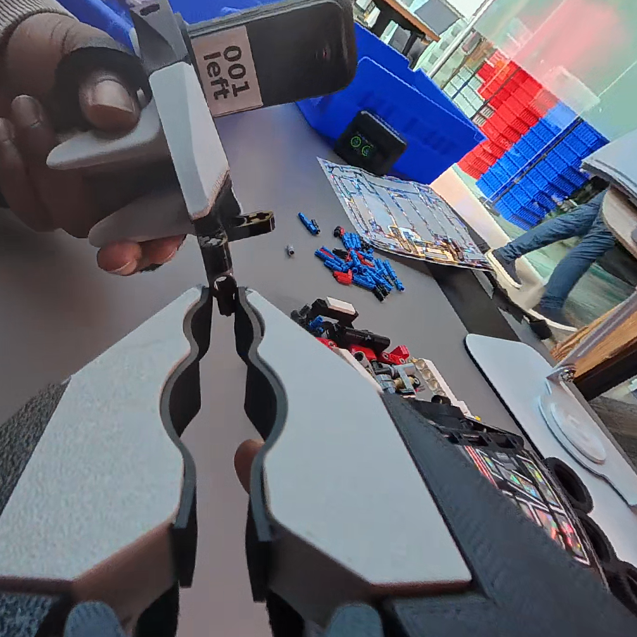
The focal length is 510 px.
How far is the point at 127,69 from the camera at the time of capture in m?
0.184

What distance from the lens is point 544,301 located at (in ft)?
12.317

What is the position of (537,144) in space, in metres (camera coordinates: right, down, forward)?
(1.858, -1.551, 5.095)

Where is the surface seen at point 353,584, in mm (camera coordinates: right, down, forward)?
(4, 34, 65)

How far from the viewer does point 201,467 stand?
22.2 cm

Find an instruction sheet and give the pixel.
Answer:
[396,211]

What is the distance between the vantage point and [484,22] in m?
5.307

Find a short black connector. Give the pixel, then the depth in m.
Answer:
(253, 221), 0.153 m

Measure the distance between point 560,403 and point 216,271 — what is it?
49.1 centimetres

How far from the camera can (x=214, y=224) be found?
142mm

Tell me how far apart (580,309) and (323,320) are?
14.839 ft

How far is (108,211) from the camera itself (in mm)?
210

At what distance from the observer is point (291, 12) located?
0.248 meters

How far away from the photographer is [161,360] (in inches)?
3.84
